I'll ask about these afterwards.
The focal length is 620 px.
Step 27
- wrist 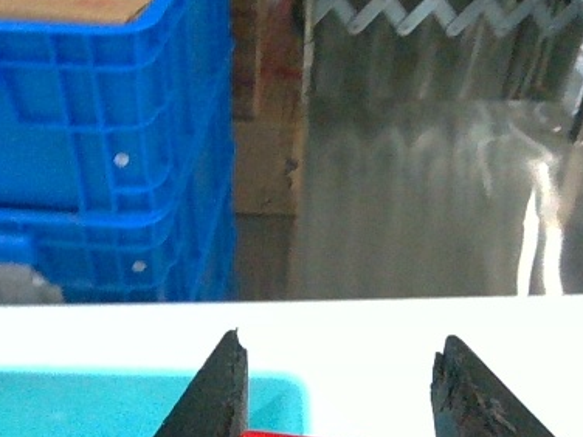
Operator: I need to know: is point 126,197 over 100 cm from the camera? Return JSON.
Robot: {"estimate": false}
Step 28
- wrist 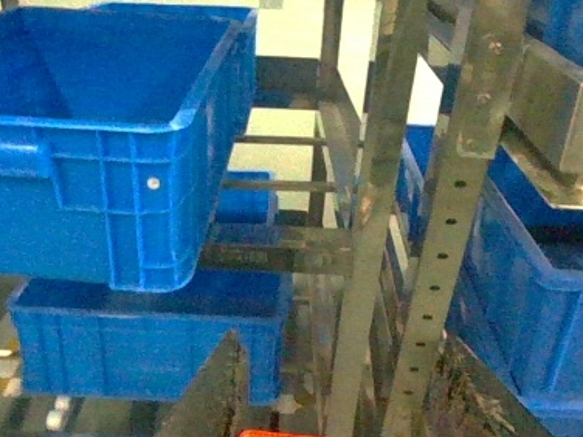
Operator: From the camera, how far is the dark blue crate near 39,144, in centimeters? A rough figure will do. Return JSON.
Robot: {"estimate_cm": 49}
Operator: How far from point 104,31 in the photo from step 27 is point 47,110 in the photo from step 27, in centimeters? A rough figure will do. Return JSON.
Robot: {"estimate_cm": 8}
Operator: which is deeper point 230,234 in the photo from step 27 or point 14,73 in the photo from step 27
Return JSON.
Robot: {"estimate": "point 230,234 in the photo from step 27"}
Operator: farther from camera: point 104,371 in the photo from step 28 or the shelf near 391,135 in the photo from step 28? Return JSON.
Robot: {"estimate": "point 104,371 in the photo from step 28"}
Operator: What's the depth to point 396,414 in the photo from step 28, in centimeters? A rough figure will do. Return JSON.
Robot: {"estimate_cm": 90}
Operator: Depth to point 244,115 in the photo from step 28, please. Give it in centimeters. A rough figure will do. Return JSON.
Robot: {"estimate_cm": 95}
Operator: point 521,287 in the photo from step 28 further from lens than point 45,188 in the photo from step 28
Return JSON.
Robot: {"estimate": true}
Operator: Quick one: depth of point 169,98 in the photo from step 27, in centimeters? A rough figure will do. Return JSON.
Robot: {"estimate_cm": 50}
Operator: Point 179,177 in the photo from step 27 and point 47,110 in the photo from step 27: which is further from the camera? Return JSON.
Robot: {"estimate": "point 179,177 in the photo from step 27"}
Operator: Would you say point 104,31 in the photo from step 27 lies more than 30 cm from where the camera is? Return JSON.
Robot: {"estimate": true}
